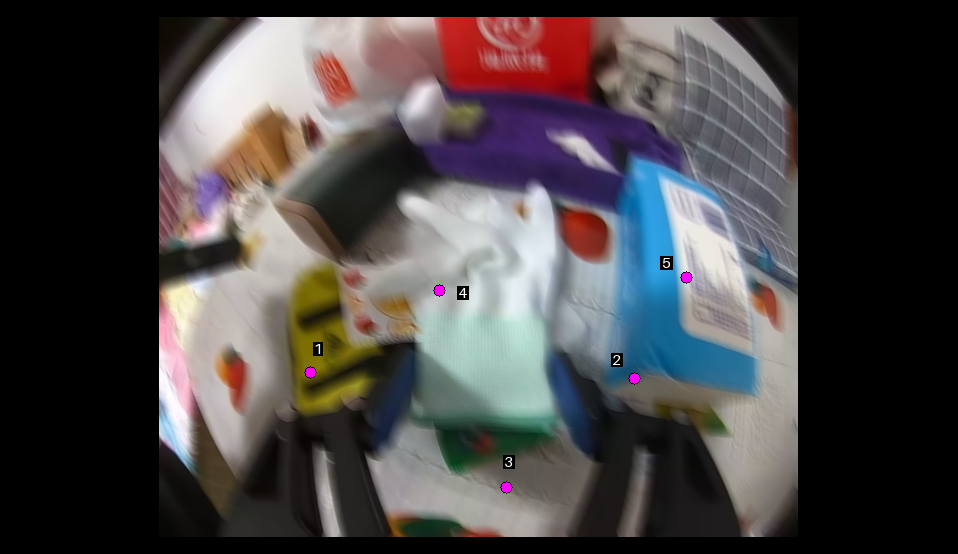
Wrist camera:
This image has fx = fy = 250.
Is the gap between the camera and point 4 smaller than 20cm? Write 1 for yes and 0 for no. 1
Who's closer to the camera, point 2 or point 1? point 2
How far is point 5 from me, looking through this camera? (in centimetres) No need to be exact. 9cm
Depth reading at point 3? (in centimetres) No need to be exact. 10cm
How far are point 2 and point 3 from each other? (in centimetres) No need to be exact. 9cm
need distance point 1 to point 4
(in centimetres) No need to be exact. 10cm
